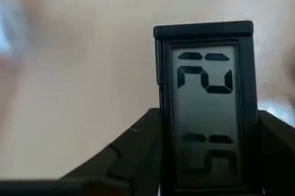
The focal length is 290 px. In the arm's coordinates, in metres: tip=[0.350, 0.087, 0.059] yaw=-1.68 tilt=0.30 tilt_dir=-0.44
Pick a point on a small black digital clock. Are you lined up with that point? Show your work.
Small black digital clock: pixel (207, 112)
Spot straight below the gripper: (210, 121)
Offset right in the image ≈ -0.004 m
Offset up in the image ≈ 0.007 m
Image right, in the arm's axes = (cos(yaw), sin(yaw)) = (cos(-1.68), sin(-1.68)) = (-0.109, -0.994)
Image up, in the arm's axes = (-sin(yaw), cos(yaw)) = (0.994, -0.109)
Move = offset right × image right + offset up × image up = -0.004 × (-0.109, -0.994) + 0.007 × (0.994, -0.109) = (0.007, 0.003) m
Goal = tip + move = (0.350, 0.087) + (0.007, 0.003) = (0.357, 0.090) m
Length of the move = √(0.007² + 0.003²) = 0.008 m
Lined up (within 0.02 m)? 0.008 < 0.02, so yes
